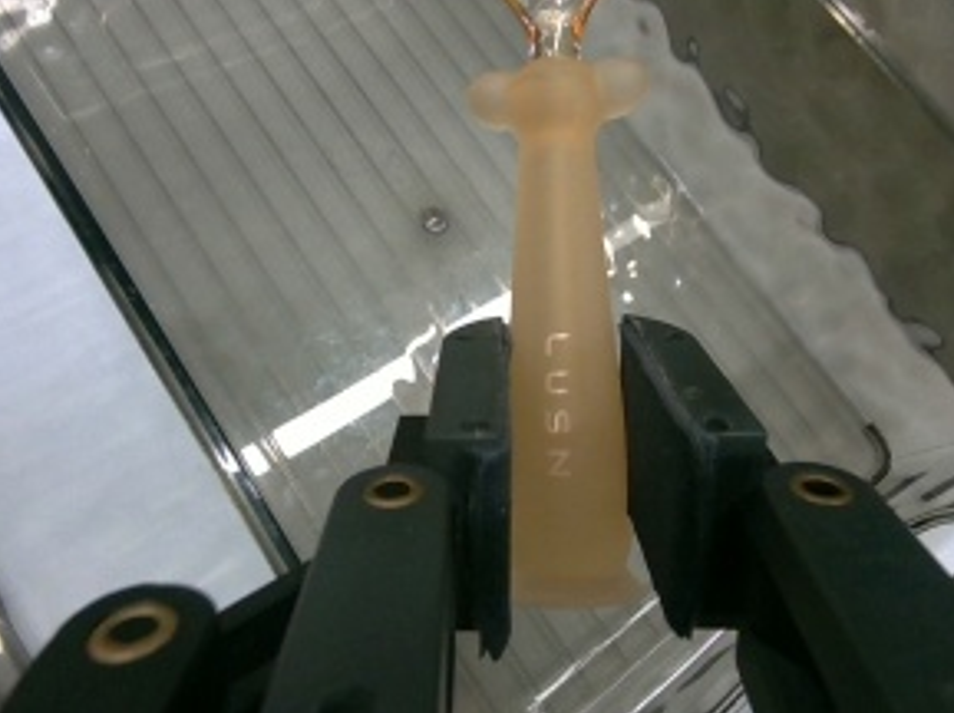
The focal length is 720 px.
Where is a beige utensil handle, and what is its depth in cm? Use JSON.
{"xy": [559, 97], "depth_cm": 8.7}
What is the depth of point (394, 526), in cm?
6.3
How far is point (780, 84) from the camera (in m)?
0.175
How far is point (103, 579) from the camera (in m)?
0.151
